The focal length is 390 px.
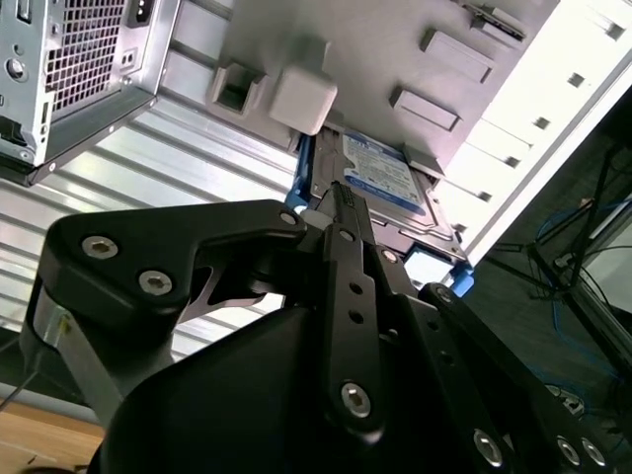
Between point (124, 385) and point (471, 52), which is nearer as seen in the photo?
point (124, 385)

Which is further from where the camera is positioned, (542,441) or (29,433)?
(29,433)

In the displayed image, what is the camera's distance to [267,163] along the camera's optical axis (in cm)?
36.5

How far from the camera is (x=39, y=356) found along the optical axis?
8.2cm

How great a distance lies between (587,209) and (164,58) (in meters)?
1.266

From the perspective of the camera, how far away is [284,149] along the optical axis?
1.174 feet

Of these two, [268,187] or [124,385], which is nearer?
[124,385]

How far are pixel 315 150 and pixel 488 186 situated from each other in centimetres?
20.0

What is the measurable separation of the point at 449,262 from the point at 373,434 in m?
0.180

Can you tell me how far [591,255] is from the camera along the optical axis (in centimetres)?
122.6

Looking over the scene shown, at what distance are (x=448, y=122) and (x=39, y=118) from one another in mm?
281

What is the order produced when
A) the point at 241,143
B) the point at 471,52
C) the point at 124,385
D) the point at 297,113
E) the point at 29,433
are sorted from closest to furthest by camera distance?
the point at 124,385
the point at 297,113
the point at 471,52
the point at 241,143
the point at 29,433

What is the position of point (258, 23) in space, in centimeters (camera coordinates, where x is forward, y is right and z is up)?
(29.8, -4.3, 16.2)

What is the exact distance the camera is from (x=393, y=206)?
23.7 cm

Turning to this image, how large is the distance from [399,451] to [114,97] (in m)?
0.301

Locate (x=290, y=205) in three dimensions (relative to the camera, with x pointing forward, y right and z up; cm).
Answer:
(20.7, -1.3, 1.5)

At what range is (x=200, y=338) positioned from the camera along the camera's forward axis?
1.601 feet

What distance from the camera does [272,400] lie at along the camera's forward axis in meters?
0.065

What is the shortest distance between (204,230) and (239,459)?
5.3cm

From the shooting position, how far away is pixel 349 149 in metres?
0.286

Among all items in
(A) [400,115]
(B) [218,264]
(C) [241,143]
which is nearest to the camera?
(B) [218,264]

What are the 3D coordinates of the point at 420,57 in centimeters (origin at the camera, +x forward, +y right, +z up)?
(30.4, 8.3, 13.9)

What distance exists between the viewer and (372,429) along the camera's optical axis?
0.061 meters
